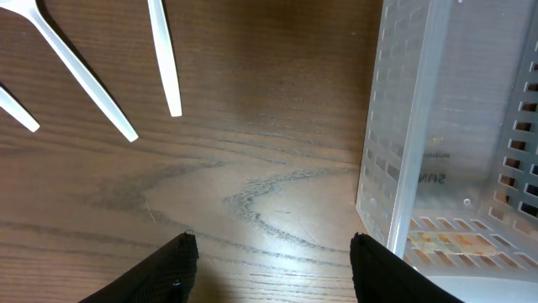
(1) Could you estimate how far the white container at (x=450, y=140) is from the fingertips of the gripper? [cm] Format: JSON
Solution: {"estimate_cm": 18.4}
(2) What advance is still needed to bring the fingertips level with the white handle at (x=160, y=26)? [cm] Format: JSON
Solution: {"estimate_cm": 13.4}
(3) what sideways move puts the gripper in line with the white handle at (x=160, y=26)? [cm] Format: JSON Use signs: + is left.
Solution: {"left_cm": 7.6}
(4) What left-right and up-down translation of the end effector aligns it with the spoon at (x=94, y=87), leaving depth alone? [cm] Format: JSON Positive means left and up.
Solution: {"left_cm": 12.7, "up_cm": 2.8}
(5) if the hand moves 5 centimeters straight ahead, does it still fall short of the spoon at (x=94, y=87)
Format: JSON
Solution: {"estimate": true}
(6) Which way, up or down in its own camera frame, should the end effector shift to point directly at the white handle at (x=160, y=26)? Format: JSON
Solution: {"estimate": "up"}
